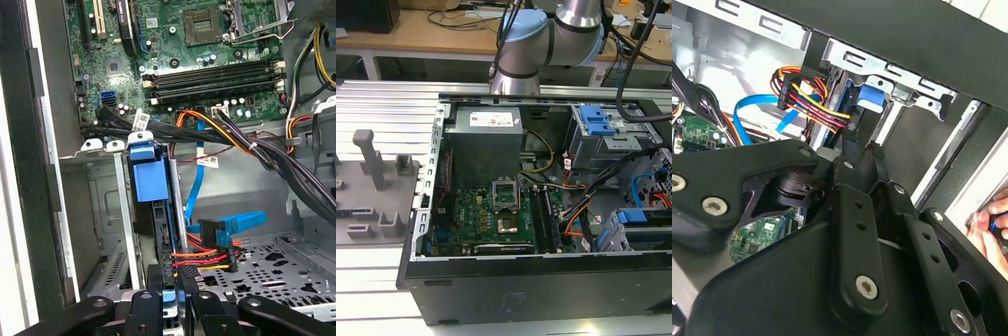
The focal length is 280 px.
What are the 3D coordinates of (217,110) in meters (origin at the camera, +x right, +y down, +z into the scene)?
(0.054, -0.063, 0.308)

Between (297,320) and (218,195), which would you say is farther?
(218,195)

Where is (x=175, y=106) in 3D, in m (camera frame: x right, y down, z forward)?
(0.008, -0.071, 0.325)

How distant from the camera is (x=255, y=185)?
352mm

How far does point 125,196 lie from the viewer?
19.3cm

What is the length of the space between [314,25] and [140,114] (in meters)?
0.225

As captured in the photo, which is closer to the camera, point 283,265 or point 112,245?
point 283,265

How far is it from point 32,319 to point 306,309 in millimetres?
333

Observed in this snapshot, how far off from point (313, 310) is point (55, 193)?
0.186 metres

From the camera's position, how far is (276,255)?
309 millimetres

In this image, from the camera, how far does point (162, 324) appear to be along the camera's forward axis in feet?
0.303

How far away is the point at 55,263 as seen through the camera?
0.174m

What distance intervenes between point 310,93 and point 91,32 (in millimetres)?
271

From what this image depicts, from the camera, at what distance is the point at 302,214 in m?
0.294

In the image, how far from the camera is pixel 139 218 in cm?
19.5

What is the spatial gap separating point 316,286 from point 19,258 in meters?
0.335

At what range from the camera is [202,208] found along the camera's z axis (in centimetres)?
35.1

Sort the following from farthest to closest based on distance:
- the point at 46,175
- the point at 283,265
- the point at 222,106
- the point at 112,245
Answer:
the point at 112,245 > the point at 222,106 > the point at 283,265 > the point at 46,175

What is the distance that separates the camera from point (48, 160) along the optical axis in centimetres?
17.8

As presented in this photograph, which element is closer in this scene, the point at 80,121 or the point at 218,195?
the point at 80,121

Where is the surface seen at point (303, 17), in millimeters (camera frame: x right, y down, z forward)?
(139, -155, 293)

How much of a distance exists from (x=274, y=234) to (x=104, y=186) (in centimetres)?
22.2

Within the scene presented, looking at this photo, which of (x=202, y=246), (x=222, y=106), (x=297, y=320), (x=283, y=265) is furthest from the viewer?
(x=222, y=106)
